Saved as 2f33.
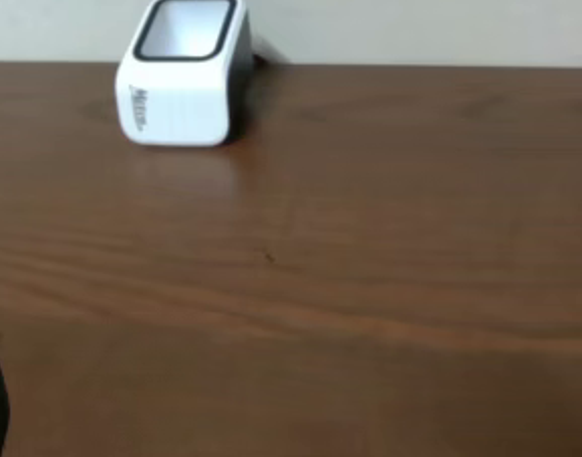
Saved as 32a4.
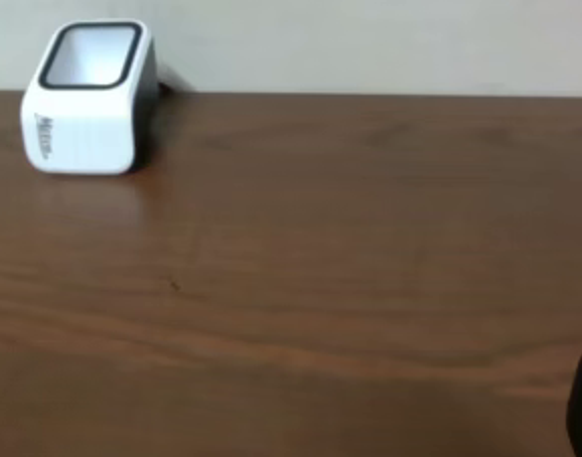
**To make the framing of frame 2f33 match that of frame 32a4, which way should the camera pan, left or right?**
right

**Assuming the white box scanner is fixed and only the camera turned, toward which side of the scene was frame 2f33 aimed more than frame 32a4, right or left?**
left

